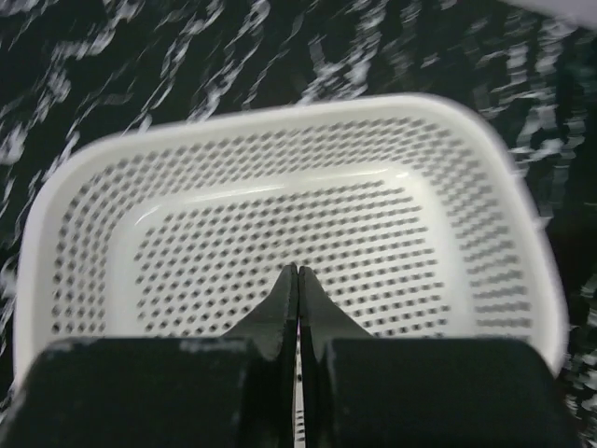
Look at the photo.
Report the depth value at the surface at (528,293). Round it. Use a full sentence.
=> From where the picture was taken, the surface at (528,293) is about 26 cm away.
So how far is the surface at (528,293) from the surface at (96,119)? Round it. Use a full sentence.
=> The segment joining the surface at (528,293) and the surface at (96,119) has a length of 42 cm.
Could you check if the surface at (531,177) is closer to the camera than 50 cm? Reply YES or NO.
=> YES
